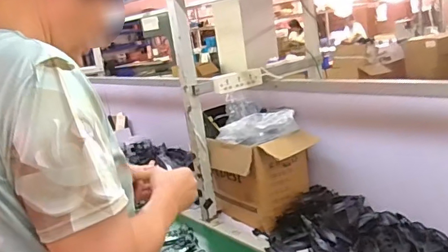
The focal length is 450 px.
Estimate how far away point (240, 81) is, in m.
1.373
